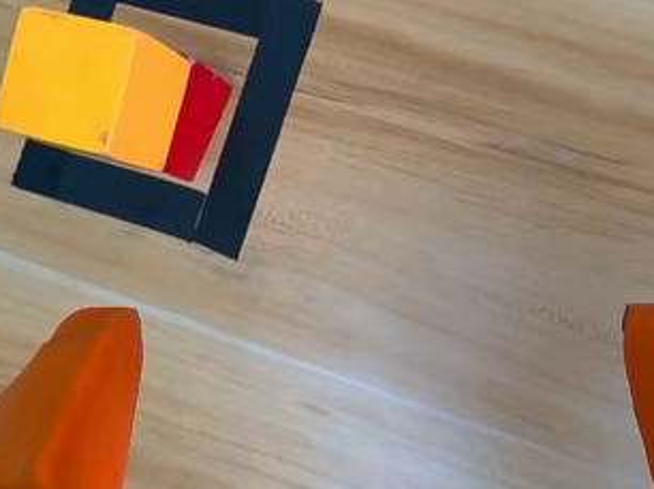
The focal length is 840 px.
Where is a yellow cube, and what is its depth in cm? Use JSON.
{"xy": [97, 88], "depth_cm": 24.5}
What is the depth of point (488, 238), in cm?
30.0
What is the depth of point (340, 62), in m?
0.313
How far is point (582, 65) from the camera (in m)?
0.295
